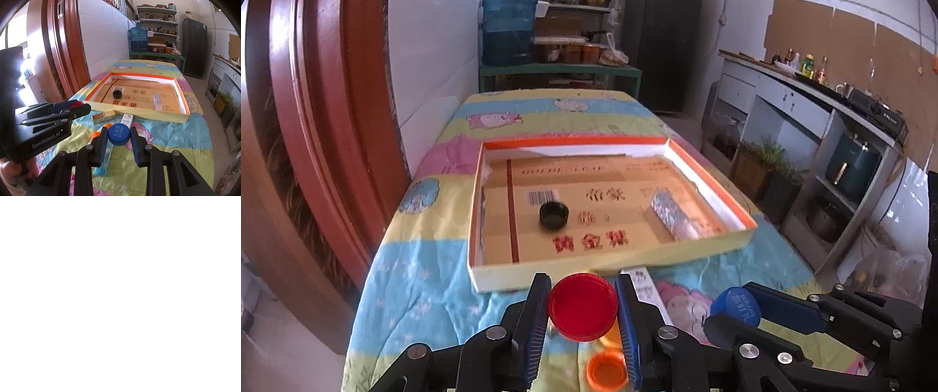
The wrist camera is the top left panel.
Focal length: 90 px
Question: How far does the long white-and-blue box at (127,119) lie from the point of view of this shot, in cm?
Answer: ~22.3 cm

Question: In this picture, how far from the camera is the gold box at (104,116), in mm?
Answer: ~230 mm

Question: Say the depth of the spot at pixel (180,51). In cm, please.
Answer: ~166.3 cm

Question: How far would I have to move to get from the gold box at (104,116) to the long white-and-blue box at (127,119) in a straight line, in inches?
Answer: ~2.3 in

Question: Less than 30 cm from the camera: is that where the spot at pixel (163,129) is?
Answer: yes

